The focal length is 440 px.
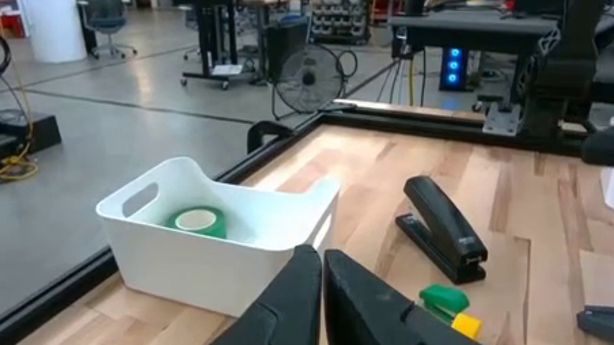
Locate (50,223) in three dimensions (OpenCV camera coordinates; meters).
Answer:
(-1.265, 0.251, 2.078)

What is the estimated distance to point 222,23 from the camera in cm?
440.4

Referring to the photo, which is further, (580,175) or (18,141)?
(18,141)

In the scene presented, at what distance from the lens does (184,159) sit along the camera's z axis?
1.536ft

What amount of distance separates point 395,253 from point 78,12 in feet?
17.767

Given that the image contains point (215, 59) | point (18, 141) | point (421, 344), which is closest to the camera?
point (421, 344)

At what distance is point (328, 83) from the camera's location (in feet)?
11.659

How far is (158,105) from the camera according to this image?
3816 mm

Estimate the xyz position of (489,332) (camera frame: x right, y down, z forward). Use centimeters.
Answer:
(14.6, 12.8, 35.5)

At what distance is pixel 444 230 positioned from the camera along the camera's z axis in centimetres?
42.2

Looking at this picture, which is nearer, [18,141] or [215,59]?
[18,141]

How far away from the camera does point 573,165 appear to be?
25.89 inches

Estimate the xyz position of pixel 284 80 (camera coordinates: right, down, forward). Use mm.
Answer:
(-188, -735, 3572)

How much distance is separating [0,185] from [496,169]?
9.065 ft

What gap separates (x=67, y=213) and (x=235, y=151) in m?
1.063

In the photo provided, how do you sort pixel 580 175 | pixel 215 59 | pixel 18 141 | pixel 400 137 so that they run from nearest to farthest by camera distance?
pixel 580 175 → pixel 400 137 → pixel 18 141 → pixel 215 59

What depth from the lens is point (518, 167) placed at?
2.128 feet

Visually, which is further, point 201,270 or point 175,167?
point 175,167

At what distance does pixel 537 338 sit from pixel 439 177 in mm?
300

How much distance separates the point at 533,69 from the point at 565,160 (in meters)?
0.144

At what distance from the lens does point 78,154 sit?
113.94 inches

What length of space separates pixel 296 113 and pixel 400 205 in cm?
304.1

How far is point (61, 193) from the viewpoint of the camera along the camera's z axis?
2.369 meters
